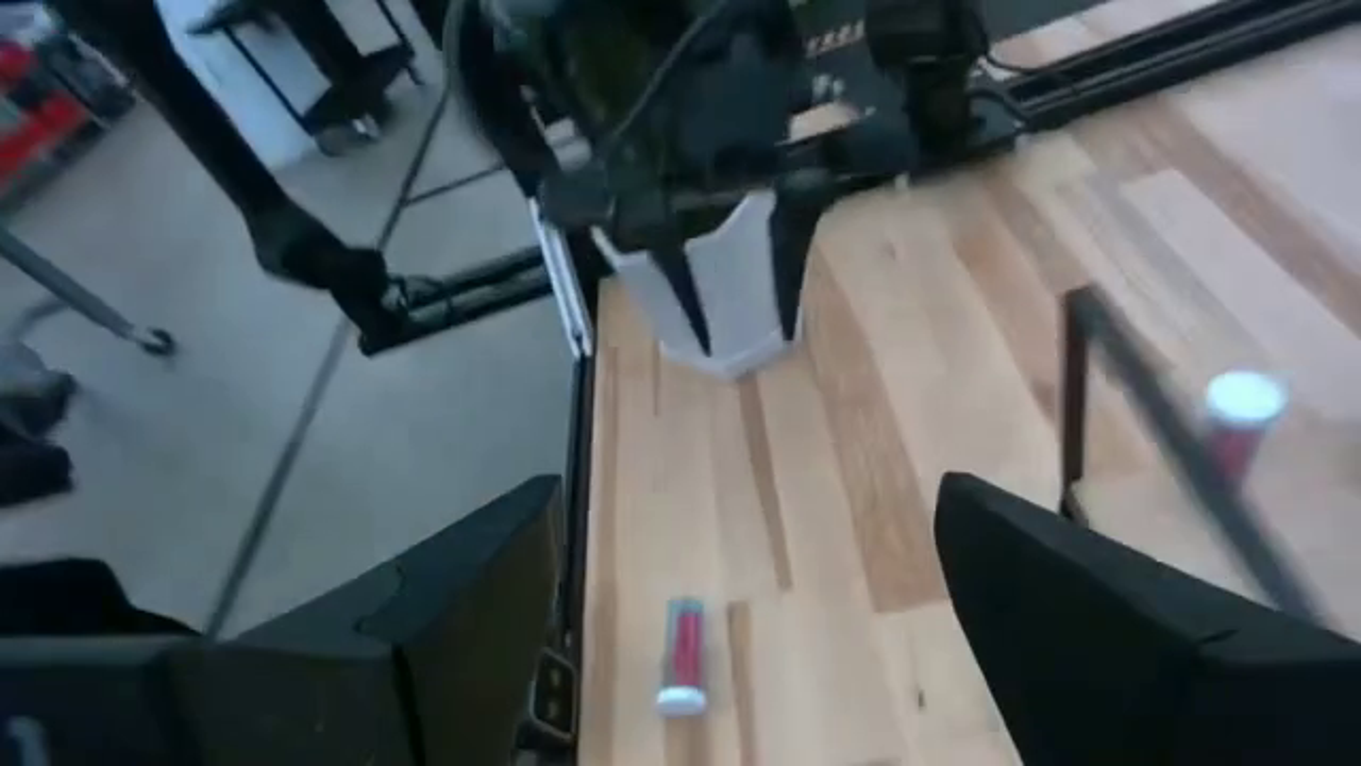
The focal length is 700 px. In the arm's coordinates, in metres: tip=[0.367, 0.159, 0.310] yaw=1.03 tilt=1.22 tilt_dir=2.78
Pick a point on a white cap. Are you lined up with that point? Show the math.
White cap: pixel (1245, 394)
Where the gripper would land if lowered vertically: below the picture
Error right in the picture ≈ 0.154 m
Error up in the picture ≈ 0.145 m
Picture right, in the arm's axes = (cos(yaw), sin(yaw)) = (cos(1.03), sin(1.03)) = (0.515, 0.857)
Picture up, in the arm's axes = (-sin(yaw), cos(yaw)) = (-0.857, 0.515)
Move = error right · picture right + error up · picture up = 0.154 · (0.515, 0.857) + 0.145 · (-0.857, 0.515) = (-0.045, 0.207) m
Goal = tip + move = (0.367, 0.159) + (-0.045, 0.207) = (0.322, 0.366) m
Distance to move = √((-0.045)² + 0.207²) = 0.212 m
Lined up (within 0.02 m)? 0.212 ≥ 0.02, so no
